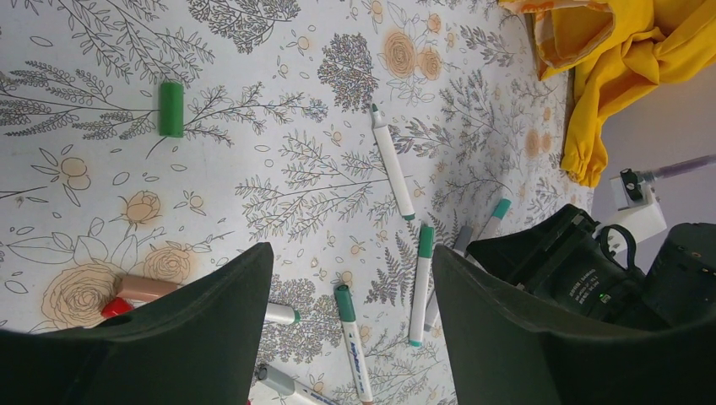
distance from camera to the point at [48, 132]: 180 mm.
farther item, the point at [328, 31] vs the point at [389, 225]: The point at [389, 225].
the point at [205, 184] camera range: 231 mm.
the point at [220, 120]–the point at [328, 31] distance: 109 mm.
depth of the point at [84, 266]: 196 mm.
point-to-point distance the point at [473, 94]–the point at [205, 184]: 296 mm.
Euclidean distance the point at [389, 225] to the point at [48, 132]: 248 mm.
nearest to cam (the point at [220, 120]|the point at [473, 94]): The point at [220, 120].
